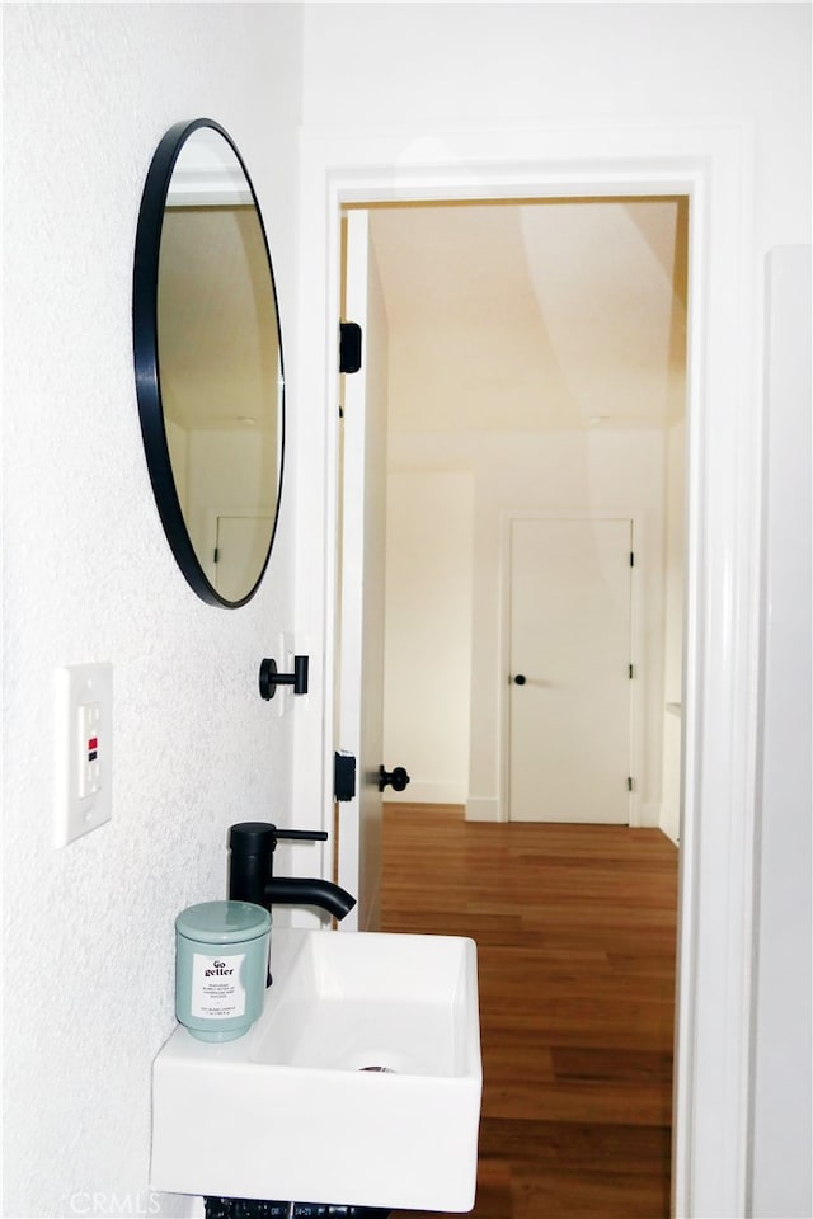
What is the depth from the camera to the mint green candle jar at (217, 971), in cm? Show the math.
Opposite edges: (223, 900), (223, 1042)
Physical span across the line of sight ≈ 13.6 cm
Span in the image = 1042 - 900 = 142 px
Focal length ≈ 860 px
Depth = focal length * physical span / span in the image = 860 * 13.6 / 142 = 82.4 cm
